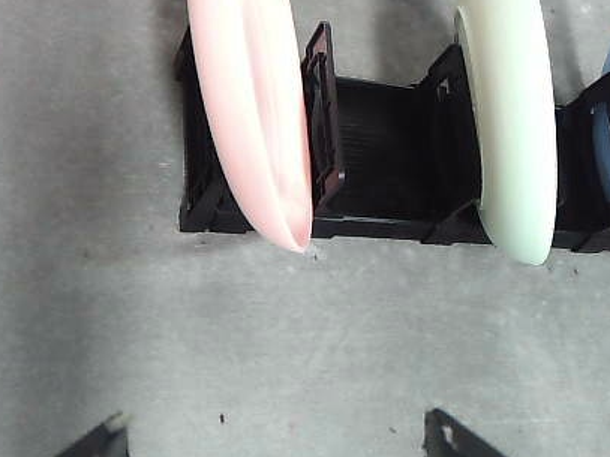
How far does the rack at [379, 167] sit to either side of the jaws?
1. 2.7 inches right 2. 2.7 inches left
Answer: 1
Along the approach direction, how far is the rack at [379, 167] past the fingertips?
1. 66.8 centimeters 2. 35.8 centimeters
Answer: 2
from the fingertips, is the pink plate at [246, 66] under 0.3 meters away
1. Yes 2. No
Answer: 1
